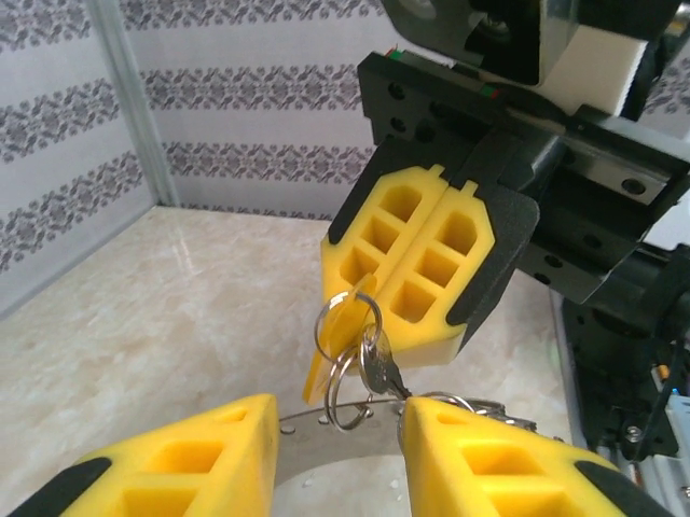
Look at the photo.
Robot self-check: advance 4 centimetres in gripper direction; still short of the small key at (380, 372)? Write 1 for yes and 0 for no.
0
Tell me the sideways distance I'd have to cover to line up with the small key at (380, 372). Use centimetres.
Right: 1.1 centimetres.
